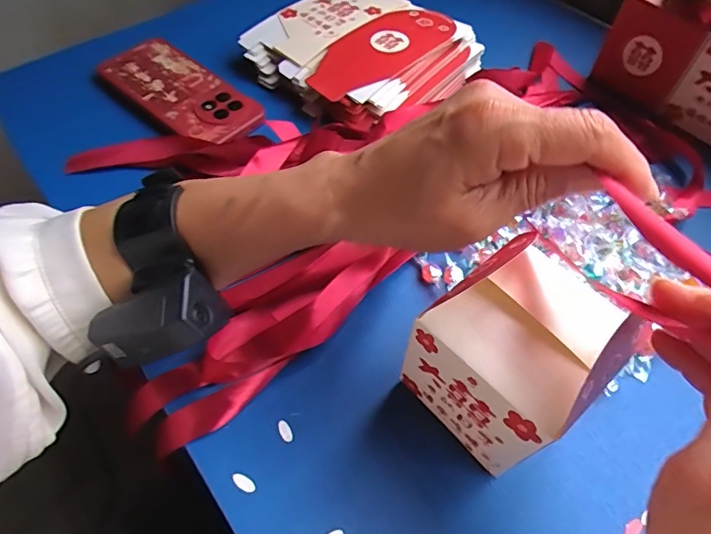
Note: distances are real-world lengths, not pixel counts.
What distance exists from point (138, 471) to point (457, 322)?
40.3 cm

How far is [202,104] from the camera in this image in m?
0.424

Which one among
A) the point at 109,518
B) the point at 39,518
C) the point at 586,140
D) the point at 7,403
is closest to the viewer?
the point at 586,140

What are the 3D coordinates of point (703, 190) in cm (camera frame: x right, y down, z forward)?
(28.8, -6.3, 38.8)

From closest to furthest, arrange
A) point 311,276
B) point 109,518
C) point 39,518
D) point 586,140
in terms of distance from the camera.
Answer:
1. point 586,140
2. point 311,276
3. point 39,518
4. point 109,518

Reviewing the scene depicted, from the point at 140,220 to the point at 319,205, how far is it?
0.097m

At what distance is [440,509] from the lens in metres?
0.258

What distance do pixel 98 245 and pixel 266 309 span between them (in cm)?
11.4

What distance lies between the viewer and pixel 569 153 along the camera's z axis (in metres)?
0.168

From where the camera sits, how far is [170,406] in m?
0.277

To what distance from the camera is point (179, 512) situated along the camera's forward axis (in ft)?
1.612

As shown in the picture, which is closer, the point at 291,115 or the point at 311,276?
the point at 311,276

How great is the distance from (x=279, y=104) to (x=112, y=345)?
304 millimetres

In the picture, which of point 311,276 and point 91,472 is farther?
point 91,472

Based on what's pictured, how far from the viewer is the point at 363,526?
250 millimetres

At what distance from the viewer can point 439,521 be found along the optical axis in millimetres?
255

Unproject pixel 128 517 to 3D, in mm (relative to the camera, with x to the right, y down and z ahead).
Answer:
(-225, 248, 465)

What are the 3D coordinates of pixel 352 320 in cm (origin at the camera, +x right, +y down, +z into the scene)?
(-0.2, 3.7, 32.1)

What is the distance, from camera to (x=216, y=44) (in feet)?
1.947

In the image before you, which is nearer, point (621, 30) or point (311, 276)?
point (311, 276)

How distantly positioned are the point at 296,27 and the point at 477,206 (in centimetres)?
36.3

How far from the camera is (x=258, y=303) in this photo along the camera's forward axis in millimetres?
315

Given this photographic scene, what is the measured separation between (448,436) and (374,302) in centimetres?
10.2
